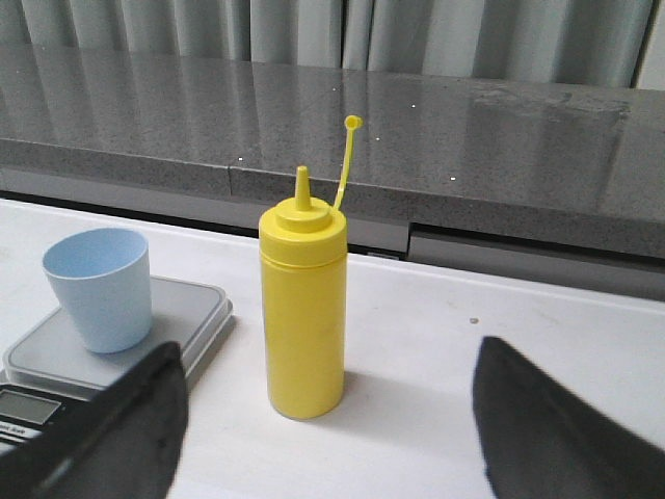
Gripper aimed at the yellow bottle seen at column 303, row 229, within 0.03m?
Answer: No.
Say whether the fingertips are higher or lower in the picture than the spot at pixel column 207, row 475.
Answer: In the picture, the fingertips appear higher than the spot at pixel column 207, row 475.
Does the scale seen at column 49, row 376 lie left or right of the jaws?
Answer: Left, I think.
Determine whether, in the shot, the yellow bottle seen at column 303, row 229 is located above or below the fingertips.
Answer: In the shot, the yellow bottle seen at column 303, row 229 is above the fingertips.
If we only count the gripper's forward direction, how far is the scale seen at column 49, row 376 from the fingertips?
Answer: Still 23.2cm.
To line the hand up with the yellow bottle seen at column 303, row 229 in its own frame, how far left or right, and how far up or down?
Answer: Shift 2.2cm to the left and 4.2cm down.
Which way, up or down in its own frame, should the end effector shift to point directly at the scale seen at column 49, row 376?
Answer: Move the gripper down.
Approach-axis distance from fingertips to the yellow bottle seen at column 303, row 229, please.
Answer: About 21.9cm along the axis.
